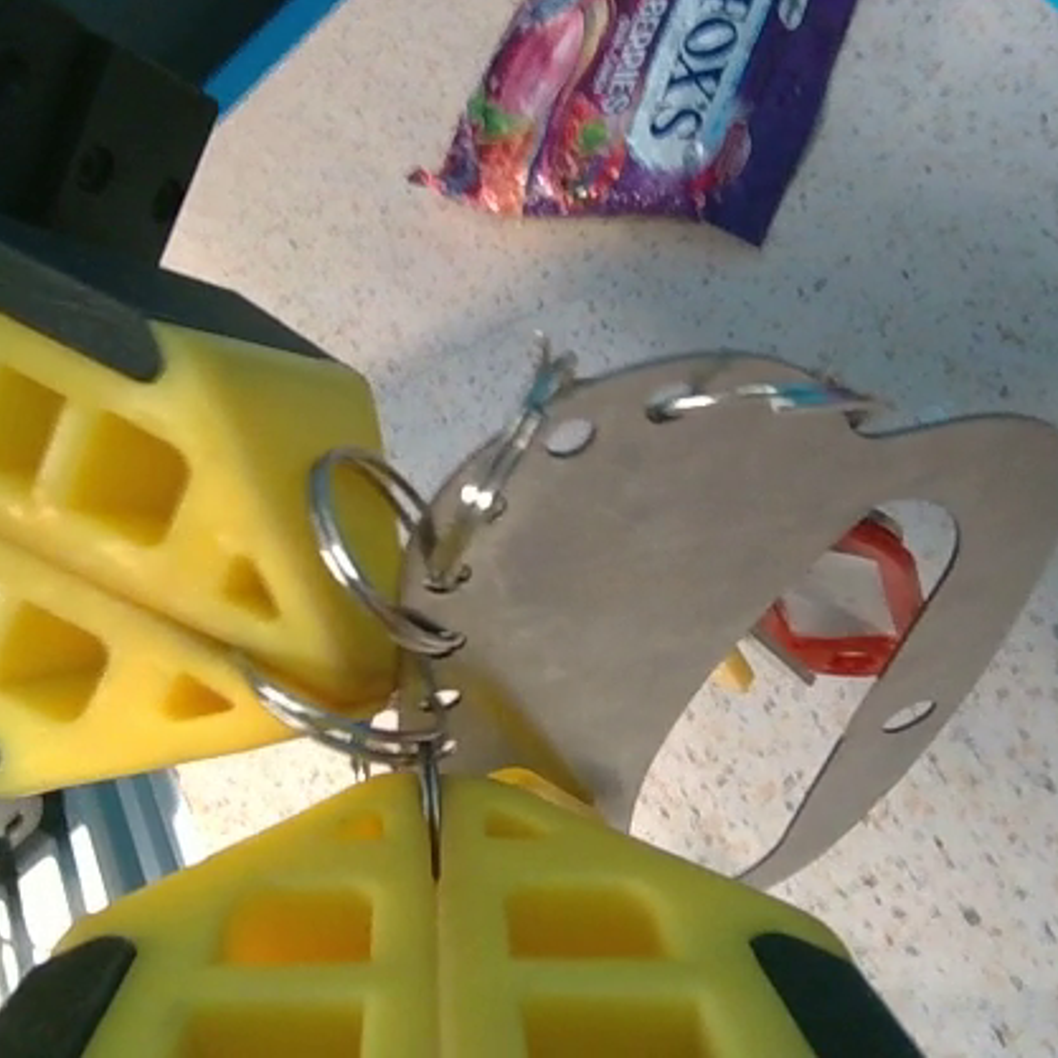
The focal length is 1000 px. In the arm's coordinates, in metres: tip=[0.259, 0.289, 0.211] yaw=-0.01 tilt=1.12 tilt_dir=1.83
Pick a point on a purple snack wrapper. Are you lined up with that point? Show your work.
Purple snack wrapper: pixel (650, 82)
Going straight down, the gripper lands at: (847, 1003)
Offset right in the picture ≈ 0.007 m, after correcting for the viewing angle (in raw pixels, the point is left of the landing spot)
Offset up in the picture ≈ 0.306 m
Picture right, in the arm's axes = (cos(yaw), sin(yaw)) = (cos(-0.01), sin(-0.01)) = (1.000, -0.010)
Picture up, in the arm's axes = (-sin(yaw), cos(yaw)) = (0.010, 1.000)
Move = offset right × picture right + offset up × picture up = 0.007 × (1.000, -0.010) + 0.306 × (0.010, 1.000) = (0.010, 0.306) m
Goal = tip + move = (0.259, 0.289) + (0.010, 0.306) = (0.269, 0.595) m
Distance to move = √(0.010² + 0.306²) = 0.306 m
Lined up (within 0.02 m)? 0.306 ≥ 0.02, so no
